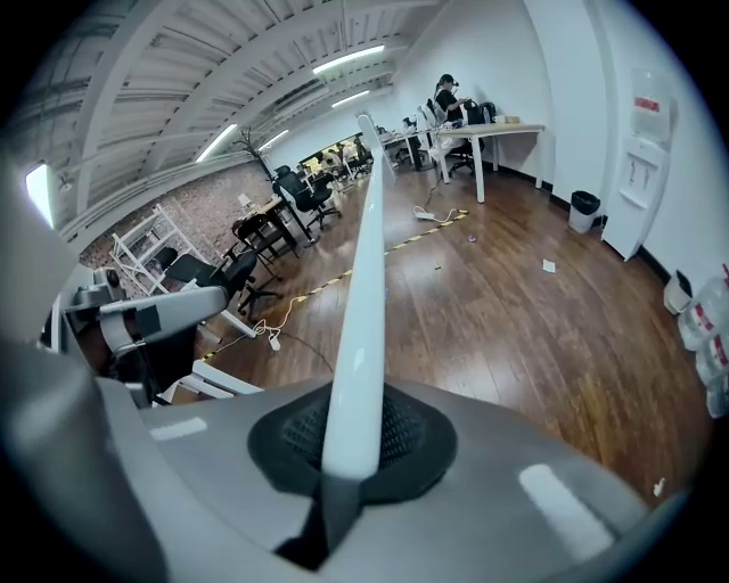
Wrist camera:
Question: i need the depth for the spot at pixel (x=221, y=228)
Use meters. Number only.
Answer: 3.604

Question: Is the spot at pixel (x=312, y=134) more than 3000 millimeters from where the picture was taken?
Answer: Yes

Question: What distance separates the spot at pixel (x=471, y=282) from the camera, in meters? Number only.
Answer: 0.995

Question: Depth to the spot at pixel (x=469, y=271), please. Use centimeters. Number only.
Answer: 105.4

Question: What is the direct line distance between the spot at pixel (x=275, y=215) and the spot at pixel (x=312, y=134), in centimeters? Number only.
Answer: 509.6

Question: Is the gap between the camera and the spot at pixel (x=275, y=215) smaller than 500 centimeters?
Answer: Yes

